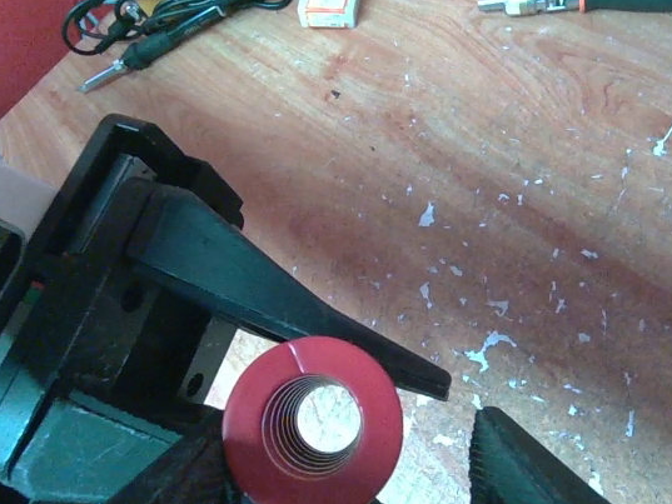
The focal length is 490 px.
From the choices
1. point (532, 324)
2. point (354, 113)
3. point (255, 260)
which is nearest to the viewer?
point (255, 260)

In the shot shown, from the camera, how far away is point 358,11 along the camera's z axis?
16.49 inches

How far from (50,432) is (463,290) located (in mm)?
235

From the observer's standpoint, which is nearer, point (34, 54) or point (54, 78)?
point (54, 78)

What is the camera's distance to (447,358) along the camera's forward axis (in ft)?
0.92

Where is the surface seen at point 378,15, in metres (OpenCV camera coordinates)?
(0.036, -0.198, 0.409)

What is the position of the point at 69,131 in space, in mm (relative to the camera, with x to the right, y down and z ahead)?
(-273, -123, 508)

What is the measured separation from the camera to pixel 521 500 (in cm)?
6.6

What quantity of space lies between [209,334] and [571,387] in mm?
197

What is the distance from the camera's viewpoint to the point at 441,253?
0.31 meters

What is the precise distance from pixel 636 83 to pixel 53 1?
616mm

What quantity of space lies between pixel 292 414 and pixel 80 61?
1.914 ft

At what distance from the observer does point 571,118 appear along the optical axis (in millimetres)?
308

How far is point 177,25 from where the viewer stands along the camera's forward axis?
0.48m

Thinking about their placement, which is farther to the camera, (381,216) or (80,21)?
(80,21)

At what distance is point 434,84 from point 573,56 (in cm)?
9.5

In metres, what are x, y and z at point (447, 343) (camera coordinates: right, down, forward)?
(0.066, 0.054, 0.282)

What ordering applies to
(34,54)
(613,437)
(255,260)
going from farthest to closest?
(34,54) > (613,437) > (255,260)

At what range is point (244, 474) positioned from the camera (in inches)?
3.16

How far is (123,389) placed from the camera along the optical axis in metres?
0.12

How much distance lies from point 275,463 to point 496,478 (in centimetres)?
3.6

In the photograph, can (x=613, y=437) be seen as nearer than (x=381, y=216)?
Yes

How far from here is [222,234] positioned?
112 mm
